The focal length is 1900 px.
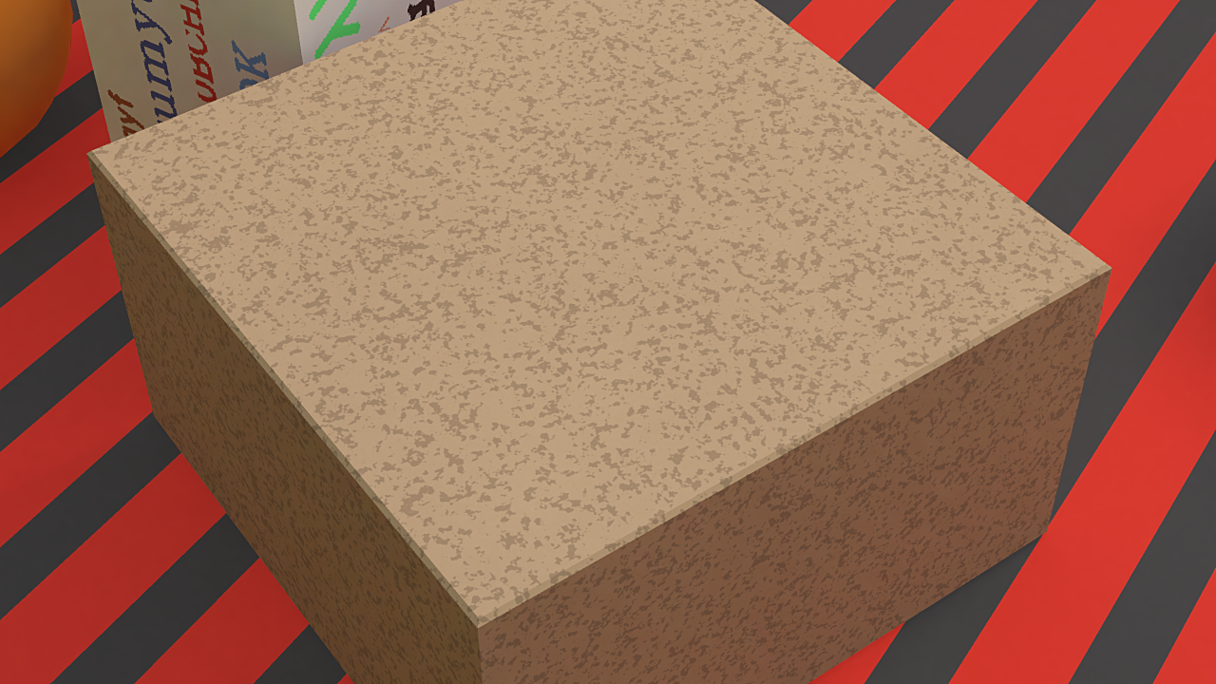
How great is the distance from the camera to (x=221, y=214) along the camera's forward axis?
332mm

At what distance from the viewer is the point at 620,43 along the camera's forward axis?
366mm

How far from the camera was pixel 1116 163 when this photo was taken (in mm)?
452

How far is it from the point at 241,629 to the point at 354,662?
1.15 inches

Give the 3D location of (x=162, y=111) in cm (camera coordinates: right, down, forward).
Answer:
(-9.5, -4.9, 40.5)

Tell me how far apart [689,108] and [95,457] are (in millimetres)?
141

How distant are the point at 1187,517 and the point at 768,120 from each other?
0.12 m

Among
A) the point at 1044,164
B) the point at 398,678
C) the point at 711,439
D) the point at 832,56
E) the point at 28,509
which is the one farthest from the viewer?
the point at 832,56

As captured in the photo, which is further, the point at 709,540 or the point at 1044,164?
the point at 1044,164

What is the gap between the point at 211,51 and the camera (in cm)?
38.2

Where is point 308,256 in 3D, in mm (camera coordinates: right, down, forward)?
(-51, -14, 324)

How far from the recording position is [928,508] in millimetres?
334

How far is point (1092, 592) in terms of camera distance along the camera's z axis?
362 mm

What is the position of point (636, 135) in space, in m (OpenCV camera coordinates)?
(0.005, -0.038, 0.347)

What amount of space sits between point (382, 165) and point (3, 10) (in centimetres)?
12.1

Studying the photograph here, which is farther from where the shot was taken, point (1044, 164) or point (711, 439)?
point (1044, 164)

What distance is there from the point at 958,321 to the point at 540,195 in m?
0.08

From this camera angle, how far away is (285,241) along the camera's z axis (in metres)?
0.33

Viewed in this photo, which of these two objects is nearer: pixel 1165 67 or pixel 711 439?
pixel 711 439

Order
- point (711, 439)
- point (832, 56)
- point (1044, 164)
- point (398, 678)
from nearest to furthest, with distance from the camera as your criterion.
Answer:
point (711, 439), point (398, 678), point (1044, 164), point (832, 56)

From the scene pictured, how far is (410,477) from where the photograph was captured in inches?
11.37

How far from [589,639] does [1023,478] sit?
10.2 centimetres

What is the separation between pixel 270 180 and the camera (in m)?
0.34
